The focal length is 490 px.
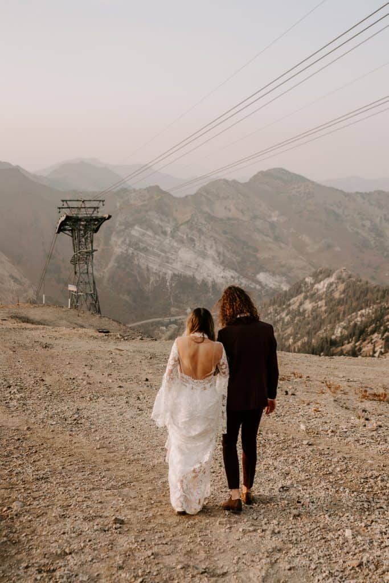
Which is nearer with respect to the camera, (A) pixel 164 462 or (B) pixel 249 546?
(B) pixel 249 546

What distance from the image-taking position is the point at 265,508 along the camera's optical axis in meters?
5.28

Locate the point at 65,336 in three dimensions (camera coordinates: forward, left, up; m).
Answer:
(18.09, 4.79, -1.68)

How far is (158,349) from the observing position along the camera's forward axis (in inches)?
677

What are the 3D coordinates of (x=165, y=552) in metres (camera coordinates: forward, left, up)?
(4.27, 0.25, -2.28)

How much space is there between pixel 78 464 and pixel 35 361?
724 centimetres

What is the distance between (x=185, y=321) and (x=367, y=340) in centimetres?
3898

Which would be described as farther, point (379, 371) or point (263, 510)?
point (379, 371)

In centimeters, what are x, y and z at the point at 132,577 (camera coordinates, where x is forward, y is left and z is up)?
(392, 49, -230)

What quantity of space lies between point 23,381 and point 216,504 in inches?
273

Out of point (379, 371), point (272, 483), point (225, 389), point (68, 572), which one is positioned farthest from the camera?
point (379, 371)

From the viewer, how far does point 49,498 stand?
5.34m

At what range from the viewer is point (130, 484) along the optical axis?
589 cm

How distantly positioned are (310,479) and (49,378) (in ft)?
23.7

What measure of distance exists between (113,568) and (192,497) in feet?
3.95

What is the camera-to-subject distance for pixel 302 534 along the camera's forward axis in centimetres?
470

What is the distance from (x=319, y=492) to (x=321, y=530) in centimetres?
100

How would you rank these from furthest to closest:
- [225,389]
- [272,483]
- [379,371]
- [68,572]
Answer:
[379,371]
[272,483]
[225,389]
[68,572]

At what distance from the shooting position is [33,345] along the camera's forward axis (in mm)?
15398

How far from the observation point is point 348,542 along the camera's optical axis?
4.57 m

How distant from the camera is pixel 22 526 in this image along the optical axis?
15.3 ft

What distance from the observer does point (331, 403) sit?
10.4m

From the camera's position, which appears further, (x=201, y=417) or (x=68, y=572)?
(x=201, y=417)
